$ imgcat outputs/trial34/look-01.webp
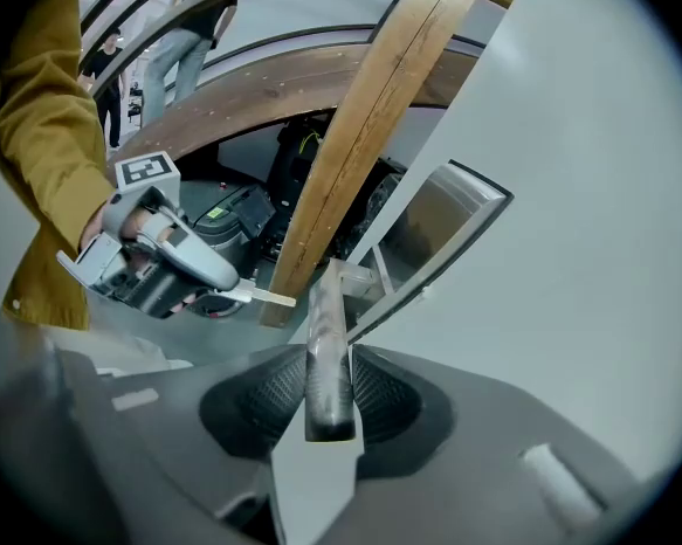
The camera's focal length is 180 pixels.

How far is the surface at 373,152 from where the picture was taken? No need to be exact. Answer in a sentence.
From where the picture was taken, the surface at 373,152 is about 16 in away.

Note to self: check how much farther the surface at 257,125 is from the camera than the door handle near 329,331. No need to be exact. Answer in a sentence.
Behind the door handle near 329,331, at a greater camera distance, sits the surface at 257,125, by 13 in.

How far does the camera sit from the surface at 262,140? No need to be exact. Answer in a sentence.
The distance from the camera to the surface at 262,140 is 38 in.

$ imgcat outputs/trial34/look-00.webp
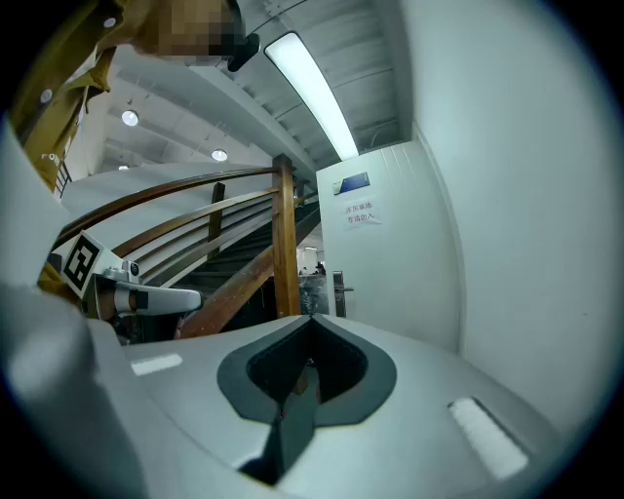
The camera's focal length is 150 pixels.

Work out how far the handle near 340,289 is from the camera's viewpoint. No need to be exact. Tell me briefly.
The handle near 340,289 sits 41 in from the camera.

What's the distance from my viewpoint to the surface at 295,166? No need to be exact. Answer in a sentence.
The z-distance from the camera to the surface at 295,166 is 63 in.

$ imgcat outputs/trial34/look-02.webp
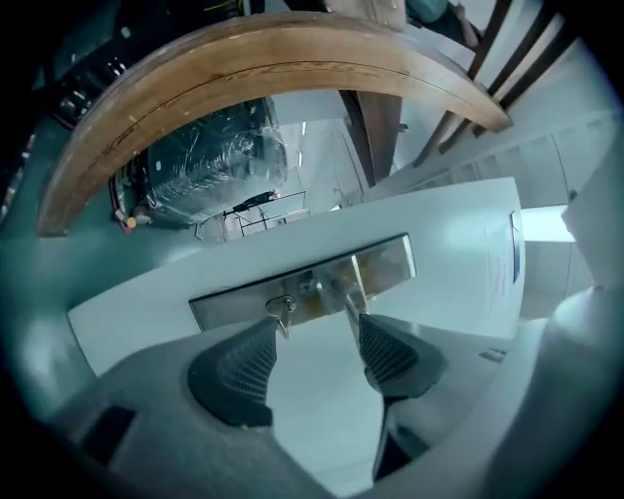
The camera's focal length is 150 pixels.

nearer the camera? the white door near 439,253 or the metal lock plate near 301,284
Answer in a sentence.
Of the metal lock plate near 301,284 and the white door near 439,253, the one nearer the lens is the metal lock plate.

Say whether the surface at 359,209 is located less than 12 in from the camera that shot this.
Yes.

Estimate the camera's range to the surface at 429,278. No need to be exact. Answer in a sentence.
The surface at 429,278 lies at roughly 8 in from the camera.

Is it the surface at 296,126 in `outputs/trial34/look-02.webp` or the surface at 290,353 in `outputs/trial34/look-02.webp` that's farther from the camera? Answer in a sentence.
Comparing how far the surface at 296,126 in `outputs/trial34/look-02.webp` and the surface at 290,353 in `outputs/trial34/look-02.webp` are from the camera, the farther is the surface at 296,126 in `outputs/trial34/look-02.webp`.

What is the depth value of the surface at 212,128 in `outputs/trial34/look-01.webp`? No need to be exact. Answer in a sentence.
Looking through the camera, the surface at 212,128 in `outputs/trial34/look-01.webp` is about 16 in away.

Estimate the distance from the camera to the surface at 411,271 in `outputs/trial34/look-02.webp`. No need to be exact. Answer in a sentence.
The distance from the camera to the surface at 411,271 in `outputs/trial34/look-02.webp` is 8 in.

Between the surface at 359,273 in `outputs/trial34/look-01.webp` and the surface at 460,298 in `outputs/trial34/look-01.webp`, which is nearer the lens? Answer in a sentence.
In the depth comparison of the surface at 460,298 in `outputs/trial34/look-01.webp` and the surface at 359,273 in `outputs/trial34/look-01.webp`, the closer one is the surface at 460,298 in `outputs/trial34/look-01.webp`.

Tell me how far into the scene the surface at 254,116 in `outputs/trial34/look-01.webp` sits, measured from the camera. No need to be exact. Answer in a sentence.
Measured from the camera, the surface at 254,116 in `outputs/trial34/look-01.webp` is 16 in away.

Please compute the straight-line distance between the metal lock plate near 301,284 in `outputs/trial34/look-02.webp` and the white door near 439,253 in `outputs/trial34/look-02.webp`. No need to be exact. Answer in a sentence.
The distance separating the metal lock plate near 301,284 in `outputs/trial34/look-02.webp` and the white door near 439,253 in `outputs/trial34/look-02.webp` is roughly 9 in.

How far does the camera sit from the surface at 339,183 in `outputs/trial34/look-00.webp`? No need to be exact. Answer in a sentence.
The distance between the camera and the surface at 339,183 in `outputs/trial34/look-00.webp` comes out to 44 in.

